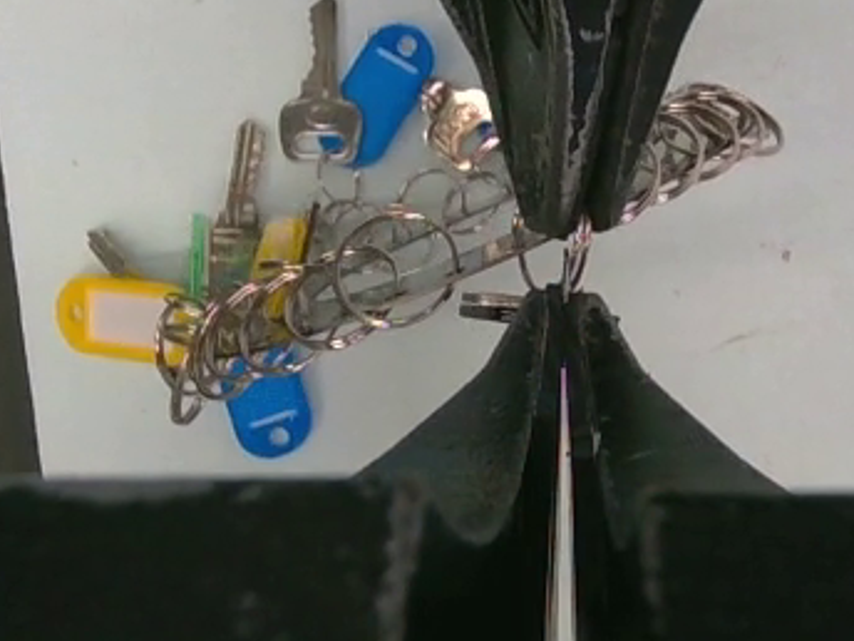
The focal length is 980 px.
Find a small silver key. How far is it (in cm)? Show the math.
Position in the image: (321, 125)
Edges: (320, 1), (320, 160)
Apparent size = 160 - 1 = 159 px
Actual size ~ 5.0 cm
Depth = focal length * actual size / apparent size = 980 * 5.0 / 159 = 30.8 cm
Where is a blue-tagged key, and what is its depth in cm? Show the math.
Position in the image: (393, 68)
Edges: (349, 72), (409, 112)
Apparent size = sqrt((409 - 349)**2 + (112 - 72)**2) = 72 px
Actual size ~ 2.2 cm
Depth = focal length * actual size / apparent size = 980 * 2.2 / 72 = 29.9 cm
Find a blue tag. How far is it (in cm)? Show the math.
Position in the image: (271, 416)
Edges: (260, 377), (283, 456)
Apparent size = sqrt((283 - 260)**2 + (456 - 377)**2) = 82 px
Actual size ~ 2.5 cm
Depth = focal length * actual size / apparent size = 980 * 2.5 / 82 = 29.9 cm
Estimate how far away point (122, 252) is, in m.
0.28
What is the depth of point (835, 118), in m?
0.37
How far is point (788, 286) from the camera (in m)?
0.36
